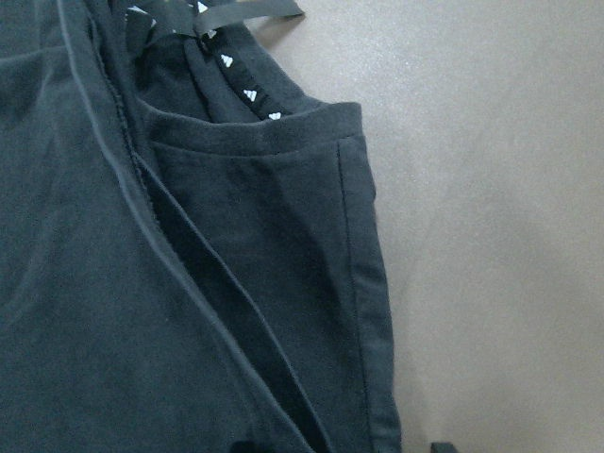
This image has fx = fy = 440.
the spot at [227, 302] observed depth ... 16.1 centimetres
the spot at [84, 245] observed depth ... 18.9 centimetres
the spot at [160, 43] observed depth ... 21.4 centimetres
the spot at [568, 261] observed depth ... 15.9 centimetres
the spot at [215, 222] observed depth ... 18.0 centimetres
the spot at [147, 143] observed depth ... 19.4 centimetres
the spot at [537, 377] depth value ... 14.9 centimetres
